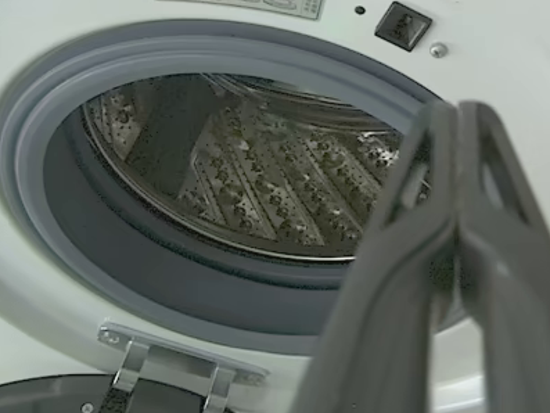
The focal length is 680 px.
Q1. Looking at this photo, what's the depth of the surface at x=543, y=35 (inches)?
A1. Maybe 11.3 in.

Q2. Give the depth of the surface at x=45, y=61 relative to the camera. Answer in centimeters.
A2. 40.2 cm, roughly.

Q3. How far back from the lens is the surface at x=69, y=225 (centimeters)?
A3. 54.5 cm, roughly.

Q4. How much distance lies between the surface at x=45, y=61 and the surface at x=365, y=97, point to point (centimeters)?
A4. The distance is about 17.4 cm.

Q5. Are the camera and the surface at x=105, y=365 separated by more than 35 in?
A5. No

